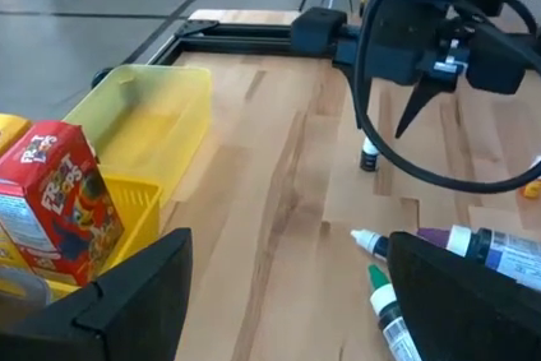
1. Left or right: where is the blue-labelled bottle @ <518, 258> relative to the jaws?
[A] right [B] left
[A] right
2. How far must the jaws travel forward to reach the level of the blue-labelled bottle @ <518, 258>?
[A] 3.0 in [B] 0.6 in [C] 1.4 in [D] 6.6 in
[D] 6.6 in
